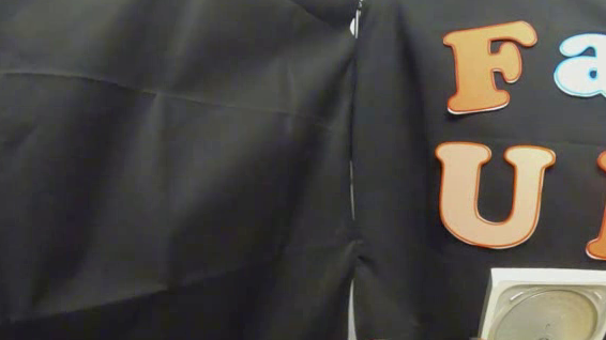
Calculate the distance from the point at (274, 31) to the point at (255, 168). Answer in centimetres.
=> 41.3 centimeters
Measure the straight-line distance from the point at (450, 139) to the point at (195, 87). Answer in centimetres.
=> 68.2 centimeters
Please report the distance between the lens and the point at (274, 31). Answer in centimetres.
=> 86.0 centimeters
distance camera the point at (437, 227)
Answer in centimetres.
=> 91.1 centimeters
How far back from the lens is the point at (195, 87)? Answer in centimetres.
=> 69.6 centimeters
